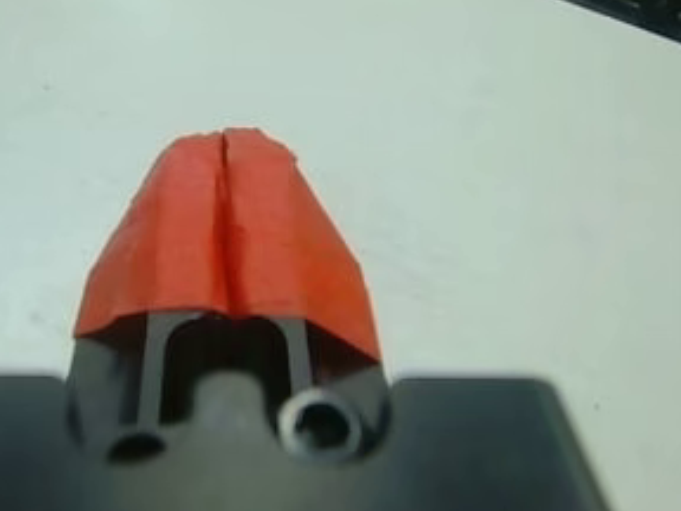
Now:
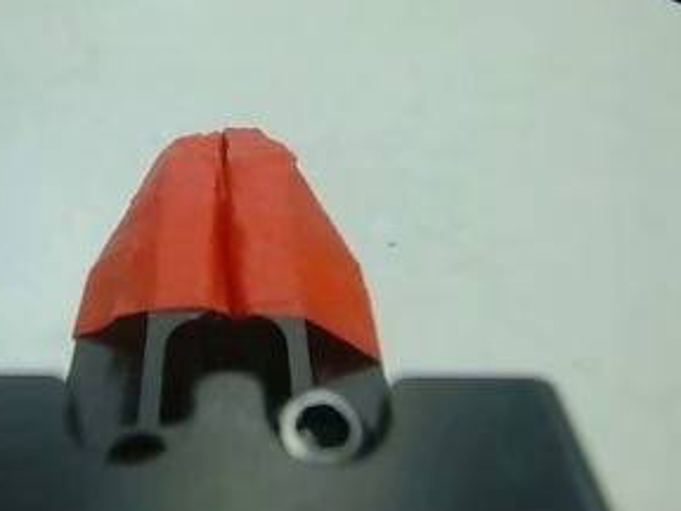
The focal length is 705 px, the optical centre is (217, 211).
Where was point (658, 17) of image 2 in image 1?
[602, 36]
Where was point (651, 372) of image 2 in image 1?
[578, 381]
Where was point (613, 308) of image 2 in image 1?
[544, 321]
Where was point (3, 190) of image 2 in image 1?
out of view
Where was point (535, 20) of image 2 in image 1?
[481, 42]
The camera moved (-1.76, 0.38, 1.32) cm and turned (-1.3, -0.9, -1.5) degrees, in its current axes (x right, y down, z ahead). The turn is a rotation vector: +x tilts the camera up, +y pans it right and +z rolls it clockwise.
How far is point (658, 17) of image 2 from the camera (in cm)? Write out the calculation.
Match in image 1: (602, 36)
Lens distortion: small
Corrected for the turn = (602, 36) rotated by (1.3, 0.9, 1.5) degrees = (624, 28)
Disparity in x = 624 - 658 = -34 px
Pixels from centre = 624 - 217 = 407 px
Depth = (focal length × move right - pixels from centre × move ahead) / disparity = (705 × (-1.76) - 407 × 1.32) / (-34) = (-1240.8 - 537.24) / (-34) = -1778.04 / (-34) = 52.3 cm
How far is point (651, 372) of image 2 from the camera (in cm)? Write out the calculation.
Match in image 1: (578, 381)
Lens distortion: small
Corrected for the turn = (578, 381) rotated by (1.3, 0.9, 1.5) degrees = (586, 375)
Disparity in x = 586 - 651 = -65 px
Pixels from centre = 586 - 217 = 369 px
Depth = (focal length × move right - pixels from centre × move ahead) / disparity = (705 × (-1.76) - 369 × 1.32) / (-65) = (-1240.8 - 487.08) / (-65) = -1727.88 / (-65) = 26.6 cm
